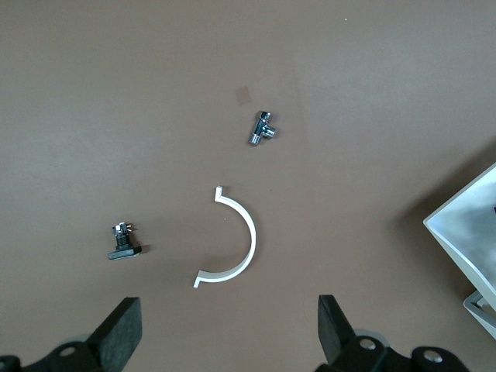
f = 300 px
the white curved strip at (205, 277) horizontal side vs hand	left
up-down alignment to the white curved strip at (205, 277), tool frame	13.2 centimeters down
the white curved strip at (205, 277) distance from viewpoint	55.1 centimeters
